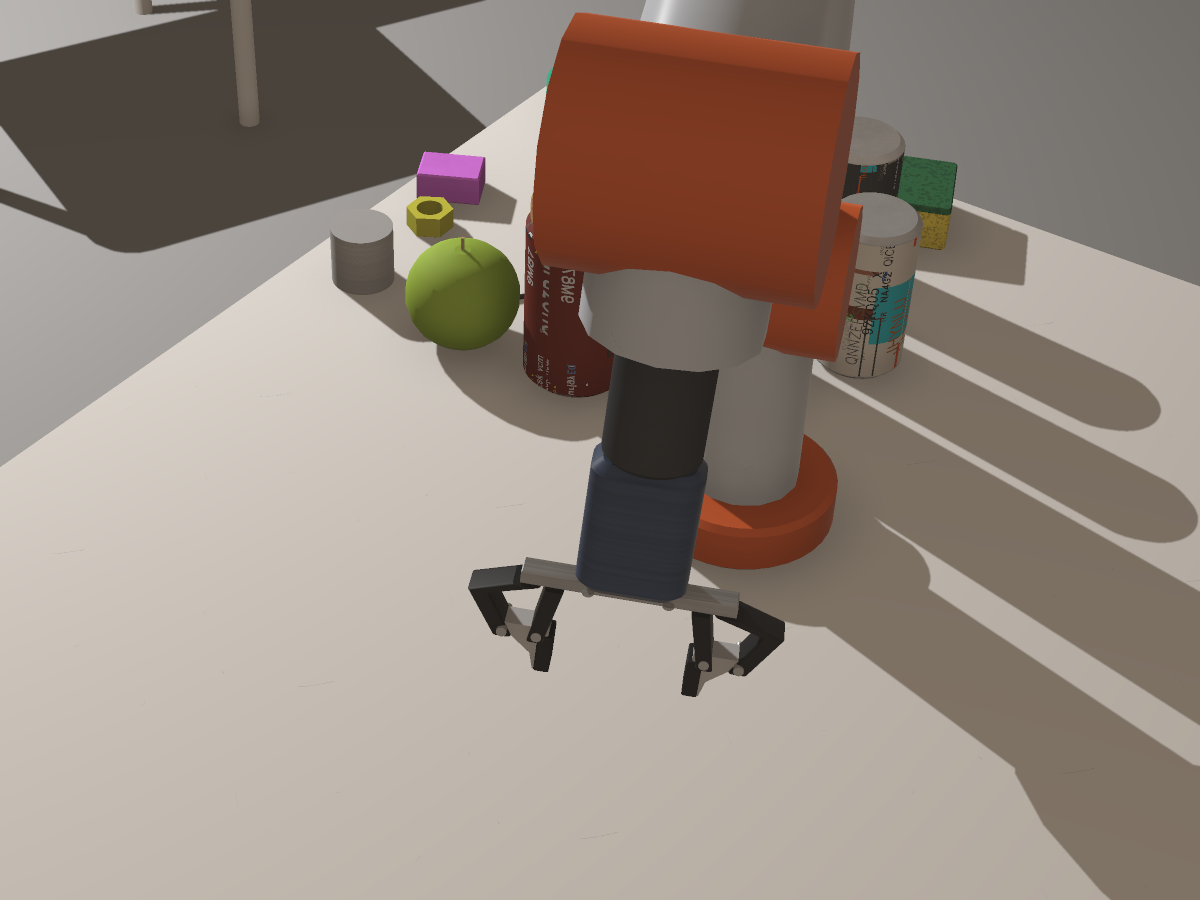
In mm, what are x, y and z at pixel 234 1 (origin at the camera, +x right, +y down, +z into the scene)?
(-494, -606, 2792)

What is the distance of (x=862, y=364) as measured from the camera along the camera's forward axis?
148.6cm

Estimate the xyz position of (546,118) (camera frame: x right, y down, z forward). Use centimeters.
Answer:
(-1.9, -11.8, 73.3)

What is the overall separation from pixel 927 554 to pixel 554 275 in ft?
1.02

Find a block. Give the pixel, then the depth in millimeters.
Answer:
(451, 177), 1644 millimeters

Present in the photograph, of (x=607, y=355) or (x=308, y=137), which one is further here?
(x=308, y=137)

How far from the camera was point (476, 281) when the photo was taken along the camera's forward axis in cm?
145.6

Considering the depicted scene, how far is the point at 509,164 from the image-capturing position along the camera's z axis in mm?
1709

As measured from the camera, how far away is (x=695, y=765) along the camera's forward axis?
3.942ft

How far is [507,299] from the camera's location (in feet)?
4.83

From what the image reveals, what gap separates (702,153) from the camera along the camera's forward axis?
0.72 metres

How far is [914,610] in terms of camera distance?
51.62 inches

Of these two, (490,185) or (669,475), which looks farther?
(490,185)

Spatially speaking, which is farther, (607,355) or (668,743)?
(607,355)

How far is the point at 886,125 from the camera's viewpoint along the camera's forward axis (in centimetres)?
154.1

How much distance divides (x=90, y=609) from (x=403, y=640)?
7.72 inches

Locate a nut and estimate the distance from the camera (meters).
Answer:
(429,216), 1.611 meters

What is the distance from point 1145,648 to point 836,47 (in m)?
0.45

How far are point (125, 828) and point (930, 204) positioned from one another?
0.81 meters
